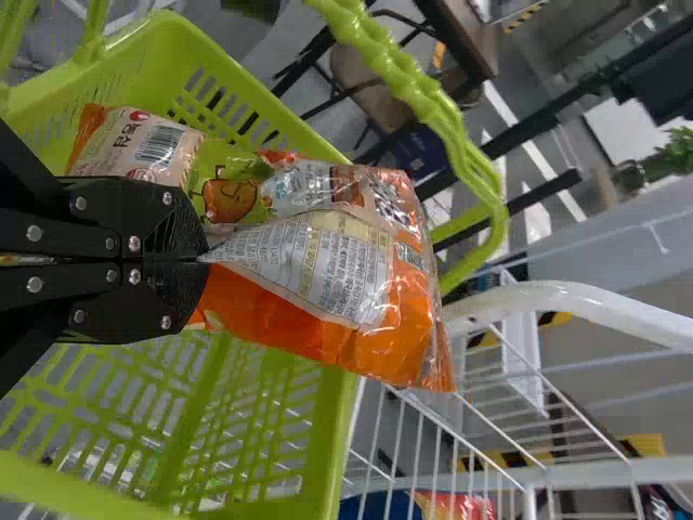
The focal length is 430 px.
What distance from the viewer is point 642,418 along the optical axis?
1358 mm

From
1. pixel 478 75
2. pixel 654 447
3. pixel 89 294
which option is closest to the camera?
pixel 89 294

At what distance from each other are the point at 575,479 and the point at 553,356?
1.442m

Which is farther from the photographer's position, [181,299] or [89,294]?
[181,299]

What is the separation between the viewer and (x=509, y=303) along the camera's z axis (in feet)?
0.862

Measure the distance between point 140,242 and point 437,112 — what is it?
0.500 ft

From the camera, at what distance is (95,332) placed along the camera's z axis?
11.6 centimetres

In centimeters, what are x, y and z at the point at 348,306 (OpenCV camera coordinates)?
(-0.1, 1.9, 16.9)

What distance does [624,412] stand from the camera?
1396 millimetres

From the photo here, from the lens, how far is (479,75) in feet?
3.391

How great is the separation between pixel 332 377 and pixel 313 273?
14.3 centimetres

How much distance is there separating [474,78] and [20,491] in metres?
1.118

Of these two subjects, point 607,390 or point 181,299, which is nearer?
point 181,299

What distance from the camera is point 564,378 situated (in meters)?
1.492

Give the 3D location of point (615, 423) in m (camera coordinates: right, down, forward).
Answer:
(0.880, 0.553, 1.407)

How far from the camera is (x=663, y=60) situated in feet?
4.476

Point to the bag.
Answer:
[379, 337]

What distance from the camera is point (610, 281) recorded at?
70.74 inches
